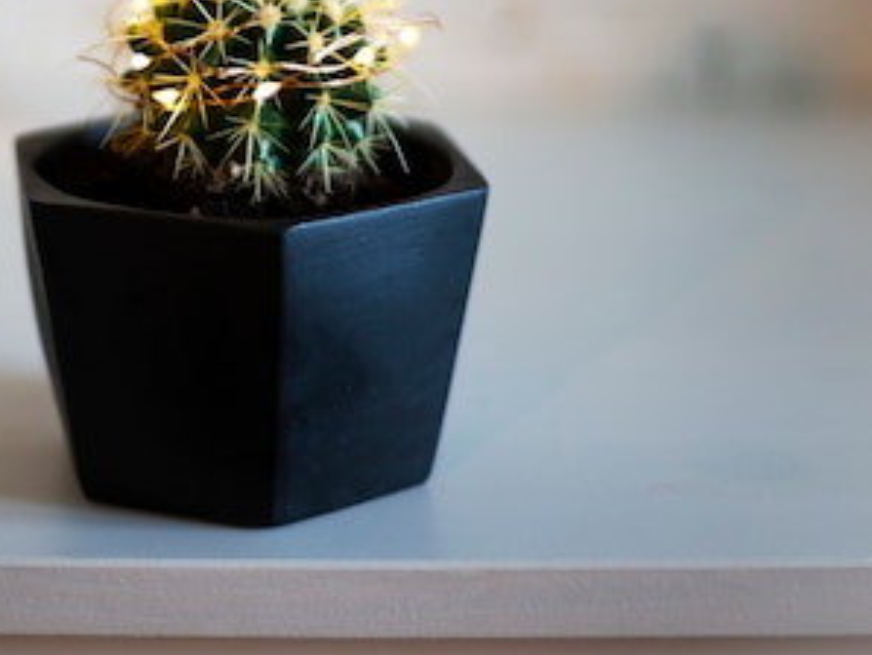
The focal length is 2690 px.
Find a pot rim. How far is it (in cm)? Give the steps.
Pixel: (98, 130)
Endpoints: (21, 176), (484, 182)
Apparent size = √((484 - 21)² + (182 - 176)²) = 463 px
Physical size ≈ 10.4 cm
Depth = focal length × physical size / apparent size = 2690 × 10.4 / 463 = 60.4 cm
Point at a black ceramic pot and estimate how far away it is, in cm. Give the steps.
Pixel: (247, 334)
Endpoints: (42, 328), (457, 340)
Apparent size = √((457 - 42)² + (340 - 328)²) = 415 px
Physical size ≈ 8.6 cm
Depth = focal length × physical size / apparent size = 2690 × 8.6 / 415 = 55.7 cm
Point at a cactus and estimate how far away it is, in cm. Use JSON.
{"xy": [258, 65], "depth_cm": 56.1}
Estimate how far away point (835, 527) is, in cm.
55.2
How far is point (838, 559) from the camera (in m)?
0.536
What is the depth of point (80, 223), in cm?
55.6
